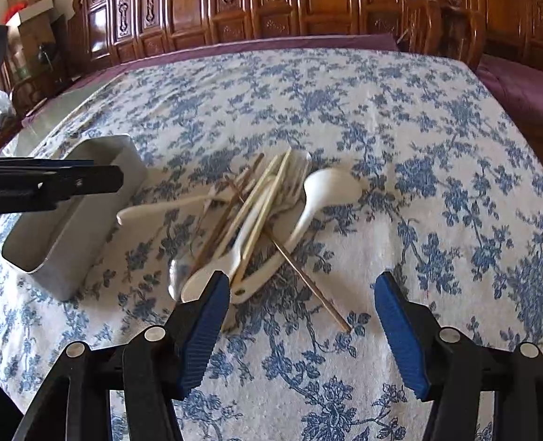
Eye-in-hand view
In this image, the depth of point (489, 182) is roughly 25.2 centimeters.
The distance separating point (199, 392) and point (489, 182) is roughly 34.4 centimeters.
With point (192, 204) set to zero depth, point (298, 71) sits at 20.4 centimeters.
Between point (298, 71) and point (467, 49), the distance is 50.3 centimeters.
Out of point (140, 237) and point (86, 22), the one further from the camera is point (86, 22).
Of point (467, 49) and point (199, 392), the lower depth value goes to point (199, 392).
